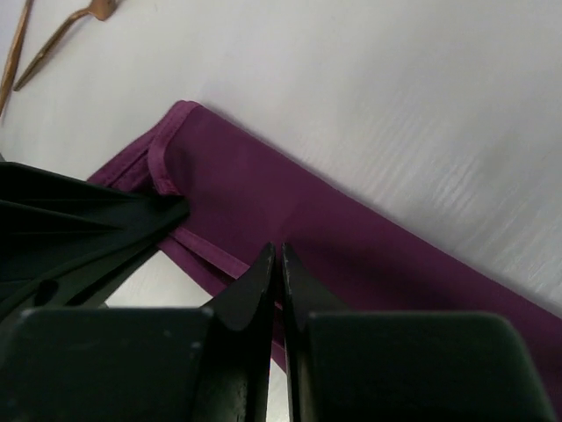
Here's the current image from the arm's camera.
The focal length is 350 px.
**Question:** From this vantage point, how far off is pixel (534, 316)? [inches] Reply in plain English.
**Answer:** From the viewpoint of this photo, pixel (534, 316) is 4.8 inches away.

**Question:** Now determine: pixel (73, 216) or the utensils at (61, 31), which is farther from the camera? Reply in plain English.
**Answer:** Between the utensils at (61, 31) and pixel (73, 216), the one that lies farther from the camera is the utensils at (61, 31).

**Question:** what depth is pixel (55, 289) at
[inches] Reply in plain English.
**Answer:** The distance between the lens and pixel (55, 289) is 4.6 inches.

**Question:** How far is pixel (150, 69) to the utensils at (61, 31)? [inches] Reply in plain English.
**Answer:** Measured in 3D, the distance from pixel (150, 69) to the utensils at (61, 31) is 4.7 inches.

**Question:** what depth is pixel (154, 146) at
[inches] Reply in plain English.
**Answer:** Pixel (154, 146) has a depth from the camera of 7.5 inches.

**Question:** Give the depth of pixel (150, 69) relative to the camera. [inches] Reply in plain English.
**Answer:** Judging by eye, pixel (150, 69) is 9.5 inches from the camera.

